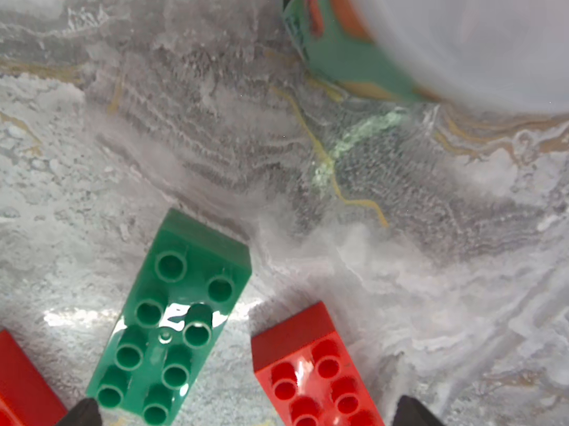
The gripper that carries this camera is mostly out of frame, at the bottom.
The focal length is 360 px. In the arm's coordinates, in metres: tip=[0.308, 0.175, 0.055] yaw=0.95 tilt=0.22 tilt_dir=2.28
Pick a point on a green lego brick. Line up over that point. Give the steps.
Green lego brick: at (192, 277)
Where the gripper would land: (240, 327)
Offset right in the image ≈ -0.015 m
Offset up in the image ≈ 0.030 m
Image right, in the arm's axes = (cos(yaw), sin(yaw)) = (cos(0.95), sin(0.95)) = (0.582, 0.813)
Image up, in the arm's axes = (-sin(yaw), cos(yaw)) = (-0.813, 0.582)
Move = offset right × image right + offset up × image up = -0.015 × (0.582, 0.813) + 0.030 × (-0.813, 0.582) = (-0.033, 0.005) m
New position = tip + move = (0.308, 0.175) + (-0.033, 0.005) = (0.275, 0.180) m
Distance to move = √((-0.033)² + 0.005²) = 0.033 m
Lined up before moving (within 0.02 m)? 0.033 ≥ 0.02, so no
